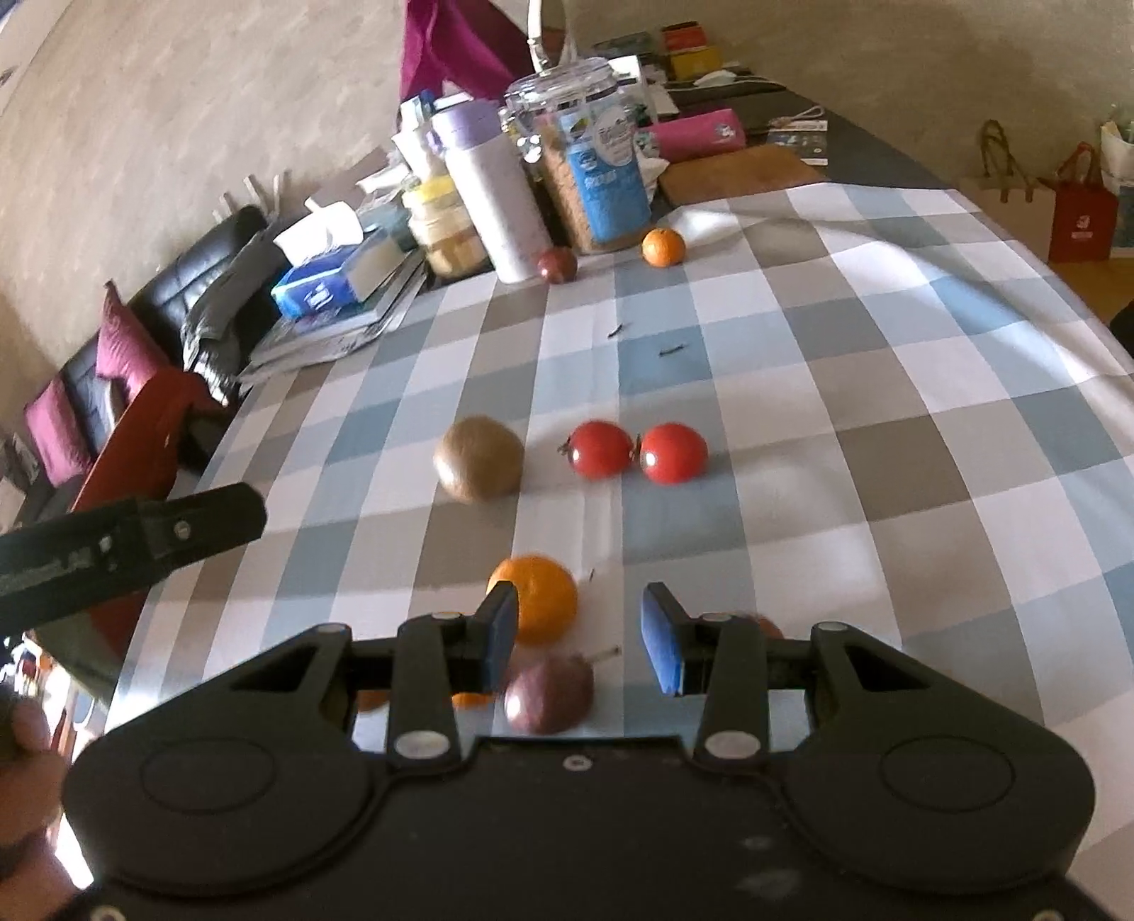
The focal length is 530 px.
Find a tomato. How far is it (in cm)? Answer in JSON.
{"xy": [671, 452], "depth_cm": 27.7}
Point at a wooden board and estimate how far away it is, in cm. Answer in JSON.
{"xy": [765, 167], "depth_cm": 51.2}
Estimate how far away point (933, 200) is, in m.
0.413
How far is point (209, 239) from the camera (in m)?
1.420
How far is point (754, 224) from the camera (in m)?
0.438
